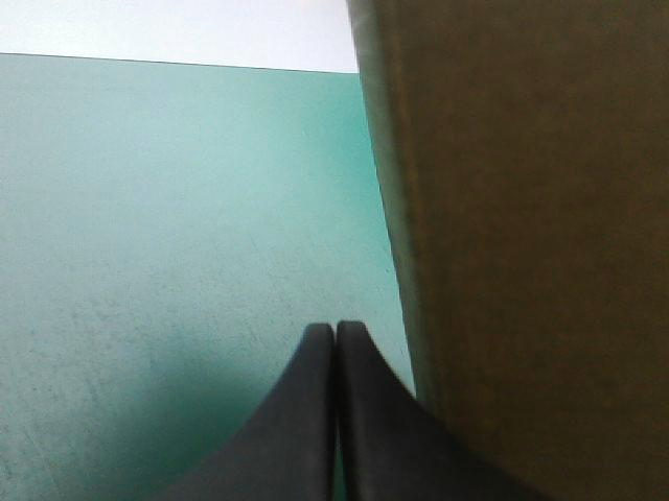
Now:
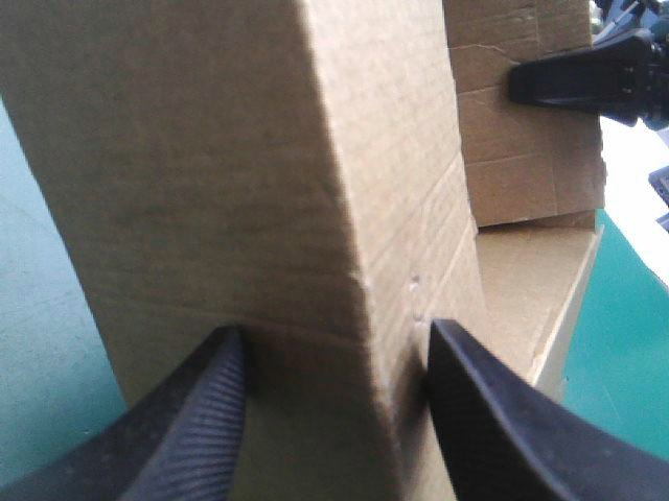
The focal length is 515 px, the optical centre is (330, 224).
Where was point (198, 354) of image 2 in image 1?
on the gripper
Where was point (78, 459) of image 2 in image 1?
on the gripper
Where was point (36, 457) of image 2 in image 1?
out of view
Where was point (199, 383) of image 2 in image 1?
on the gripper
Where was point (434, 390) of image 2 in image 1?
on the gripper
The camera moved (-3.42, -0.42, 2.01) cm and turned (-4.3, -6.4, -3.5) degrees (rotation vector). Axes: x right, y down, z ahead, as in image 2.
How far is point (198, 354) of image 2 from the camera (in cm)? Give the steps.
Match in image 1: it moves with the camera, so can't triangulate
Estimated depth ~ 10.0 cm
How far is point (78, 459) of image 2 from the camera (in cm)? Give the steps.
Match in image 1: it moves with the camera, so can't triangulate
Estimated depth ~ 6.8 cm
